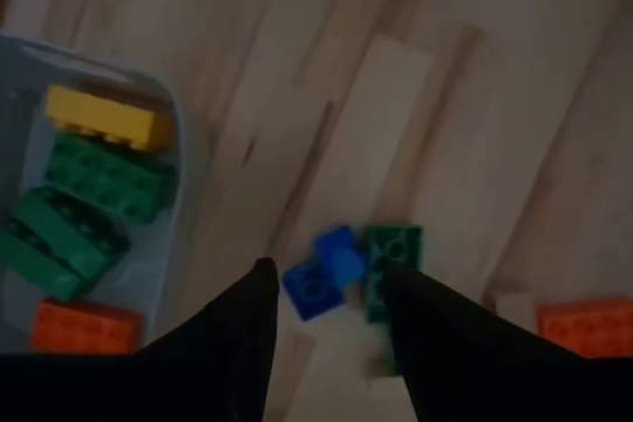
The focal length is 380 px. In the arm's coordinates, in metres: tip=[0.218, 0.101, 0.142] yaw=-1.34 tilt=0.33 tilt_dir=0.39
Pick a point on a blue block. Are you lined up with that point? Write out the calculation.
Blue block: pixel (315, 294)
Where the gripper would land: (329, 241)
Gap right in the picture ≈ -0.008 m
Gap up in the picture ≈ -0.034 m
Picture right, in the arm's axes = (cos(yaw), sin(yaw)) = (cos(-1.34), sin(-1.34)) = (0.229, -0.973)
Picture up, in the arm's axes = (-sin(yaw), cos(yaw)) = (0.973, 0.229)
Move = gap right × picture right + gap up × picture up = -0.008 × (0.229, -0.973) + (-0.034) × (0.973, 0.229) = (-0.035, 0.000) m
Target = tip + move = (0.218, 0.101) + (-0.035, 0.000) = (0.183, 0.101) m
Length of the move = √((-0.035)² + 0.000²) = 0.035 m
Lined up (within 0.02 m)? 0.035 ≥ 0.02, so no
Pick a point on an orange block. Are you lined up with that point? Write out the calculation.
Orange block: pixel (79, 328)
Where the gripper would land: (329, 241)
Gap right in the picture ≈ -0.163 m
Gap up in the picture ≈ -0.059 m
Picture right, in the arm's axes = (cos(yaw), sin(yaw)) = (cos(-1.34), sin(-1.34)) = (0.229, -0.973)
Picture up, in the arm's axes = (-sin(yaw), cos(yaw)) = (0.973, 0.229)
Move = gap right × picture right + gap up × picture up = -0.163 × (0.229, -0.973) + (-0.059) × (0.973, 0.229) = (-0.095, 0.145) m
Target = tip + move = (0.218, 0.101) + (-0.095, 0.145) = (0.123, 0.246) m
Length of the move = √((-0.095)² + 0.145²) = 0.173 m
Lined up (within 0.02 m)? 0.173 ≥ 0.02, so no
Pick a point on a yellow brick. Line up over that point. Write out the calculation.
Yellow brick: pixel (83, 113)
Where the gripper would land: (329, 241)
Gap right in the picture ≈ -0.143 m
Gap up in the picture ≈ 0.076 m
Picture right, in the arm's axes = (cos(yaw), sin(yaw)) = (cos(-1.34), sin(-1.34)) = (0.229, -0.973)
Picture up, in the arm's axes = (-sin(yaw), cos(yaw)) = (0.973, 0.229)
Move = gap right × picture right + gap up × picture up = -0.143 × (0.229, -0.973) + 0.076 × (0.973, 0.229) = (0.041, 0.157) m
Target = tip + move = (0.218, 0.101) + (0.041, 0.157) = (0.259, 0.258) m
Length of the move = √(0.041² + 0.157²) = 0.162 m
Lined up already (within 0.02 m)? 0.162 ≥ 0.02, so no
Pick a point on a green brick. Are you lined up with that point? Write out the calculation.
Green brick: pixel (107, 175)
Where the gripper would land: (329, 241)
Gap right in the picture ≈ -0.124 m
Gap up in the picture ≈ 0.038 m
Picture right, in the arm's axes = (cos(yaw), sin(yaw)) = (cos(-1.34), sin(-1.34)) = (0.229, -0.973)
Picture up, in the arm's axes = (-sin(yaw), cos(yaw)) = (0.973, 0.229)
Move = gap right × picture right + gap up × picture up = -0.124 × (0.229, -0.973) + 0.038 × (0.973, 0.229) = (0.009, 0.129) m
Target = tip + move = (0.218, 0.101) + (0.009, 0.129) = (0.227, 0.230) m
Length of the move = √(0.009² + 0.129²) = 0.129 m
Lined up (within 0.02 m)? 0.129 ≥ 0.02, so no
